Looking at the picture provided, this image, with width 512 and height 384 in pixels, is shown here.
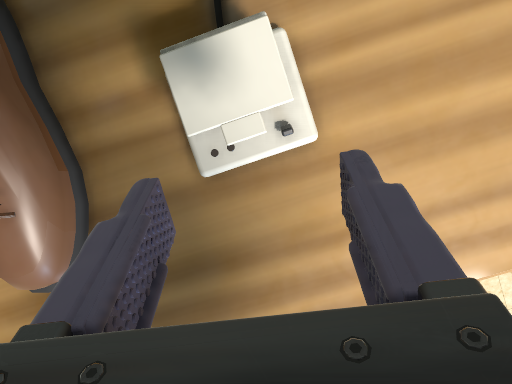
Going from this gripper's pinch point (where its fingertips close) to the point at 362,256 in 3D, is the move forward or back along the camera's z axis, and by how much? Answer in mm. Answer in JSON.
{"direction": "back", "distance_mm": 34}

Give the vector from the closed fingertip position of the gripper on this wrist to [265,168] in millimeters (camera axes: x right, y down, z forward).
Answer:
(10, -22, 184)

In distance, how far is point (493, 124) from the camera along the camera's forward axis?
320 mm

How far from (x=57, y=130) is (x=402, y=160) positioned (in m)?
0.308

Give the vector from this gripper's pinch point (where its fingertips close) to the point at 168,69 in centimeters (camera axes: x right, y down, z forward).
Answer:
(-6.0, -8.7, 10.6)

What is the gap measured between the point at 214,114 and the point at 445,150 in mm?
207

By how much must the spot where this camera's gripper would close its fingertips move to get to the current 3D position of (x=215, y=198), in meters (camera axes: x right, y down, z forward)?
(-0.036, 0.005, 0.191)

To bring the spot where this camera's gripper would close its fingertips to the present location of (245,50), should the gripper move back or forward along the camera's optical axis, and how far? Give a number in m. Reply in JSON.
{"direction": "forward", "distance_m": 0.101}

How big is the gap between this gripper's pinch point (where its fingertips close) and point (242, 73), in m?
0.132

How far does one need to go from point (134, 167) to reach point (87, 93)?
0.259 feet

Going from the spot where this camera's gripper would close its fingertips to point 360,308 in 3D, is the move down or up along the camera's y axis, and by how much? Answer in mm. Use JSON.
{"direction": "down", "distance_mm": 19}

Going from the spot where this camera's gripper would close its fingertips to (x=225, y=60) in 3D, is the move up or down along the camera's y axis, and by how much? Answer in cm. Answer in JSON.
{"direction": "up", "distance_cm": 9.2}

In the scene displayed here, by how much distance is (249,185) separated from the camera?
341 mm

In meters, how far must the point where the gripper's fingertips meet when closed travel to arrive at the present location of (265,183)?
0.187

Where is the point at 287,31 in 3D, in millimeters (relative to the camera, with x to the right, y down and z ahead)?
(27, -139, 321)

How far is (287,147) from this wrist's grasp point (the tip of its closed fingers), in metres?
0.173

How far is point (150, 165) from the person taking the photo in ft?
1.130

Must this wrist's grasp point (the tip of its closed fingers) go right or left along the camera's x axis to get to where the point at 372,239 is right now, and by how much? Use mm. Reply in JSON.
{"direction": "right", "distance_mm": 32}

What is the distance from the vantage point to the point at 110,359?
64 millimetres

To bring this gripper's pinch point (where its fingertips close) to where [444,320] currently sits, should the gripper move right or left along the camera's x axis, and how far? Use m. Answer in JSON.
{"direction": "right", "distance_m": 0.032}
